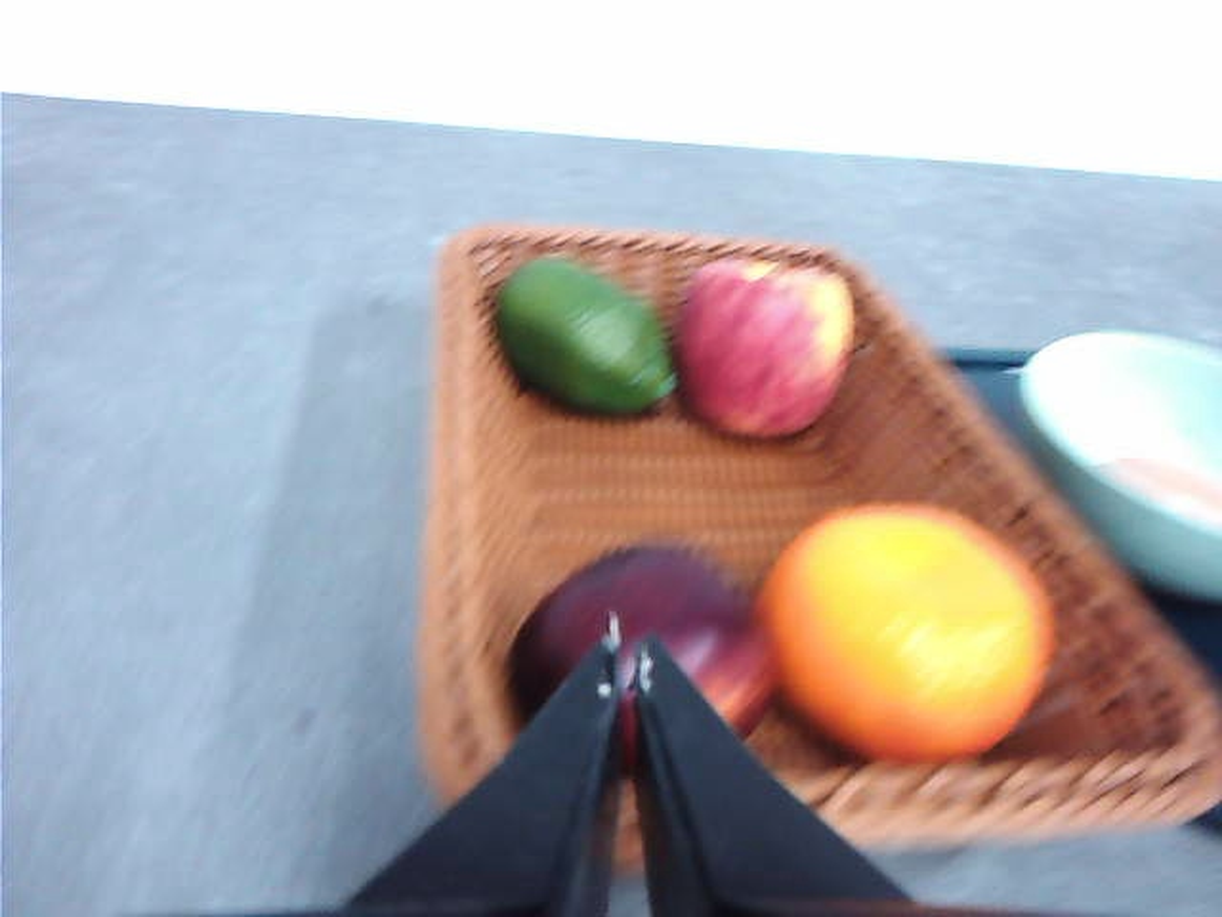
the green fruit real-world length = 84 mm
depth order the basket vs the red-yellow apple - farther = the red-yellow apple
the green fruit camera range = 345 mm
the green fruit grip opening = 55 mm
